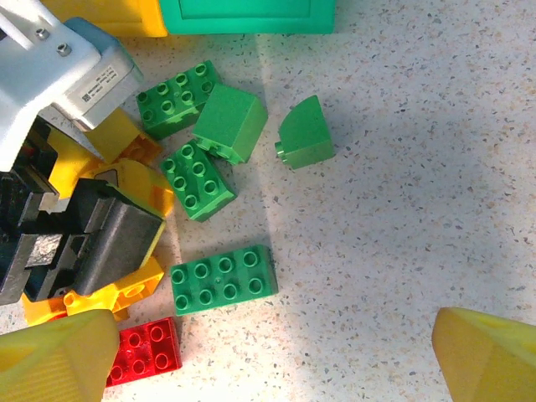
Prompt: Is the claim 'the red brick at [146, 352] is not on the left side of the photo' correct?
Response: no

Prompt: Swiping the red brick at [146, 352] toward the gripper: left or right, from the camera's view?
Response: right

